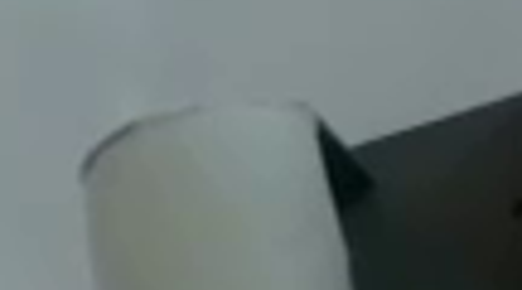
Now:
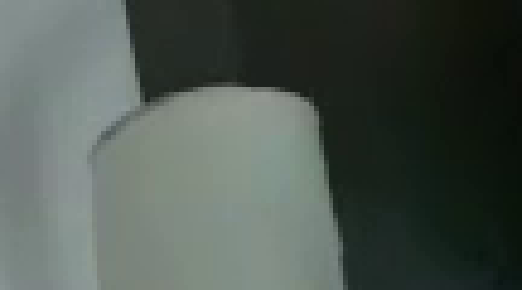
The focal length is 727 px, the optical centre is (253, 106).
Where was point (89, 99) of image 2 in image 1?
out of view
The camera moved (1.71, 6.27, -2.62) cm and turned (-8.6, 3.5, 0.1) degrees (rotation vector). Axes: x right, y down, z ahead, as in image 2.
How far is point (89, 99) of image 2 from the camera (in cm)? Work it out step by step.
In image 1: out of view, so can't triangulate
Estimated depth: about 22.3 cm
